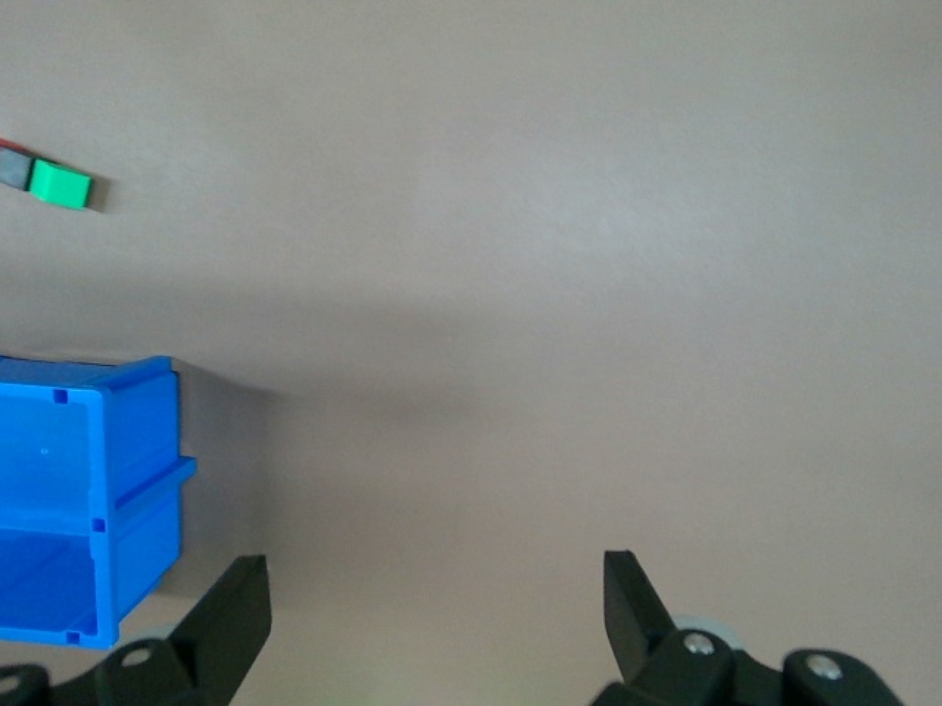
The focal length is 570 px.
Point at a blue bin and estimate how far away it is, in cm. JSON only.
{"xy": [93, 466], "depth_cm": 49.2}
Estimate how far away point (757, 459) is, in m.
0.60
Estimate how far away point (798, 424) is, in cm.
59.3
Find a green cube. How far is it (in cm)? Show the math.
Location: (56, 184)
Edge pixels: (55, 203), (64, 169)
Span in pixels = sqrt((64 - 55)^2 + (203 - 169)^2) = 35 px
Physical span: about 3.5 cm
Depth = focal length * physical span / span in pixels = 570 * 3.5 / 35 = 57.0 cm
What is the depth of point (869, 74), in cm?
52.7
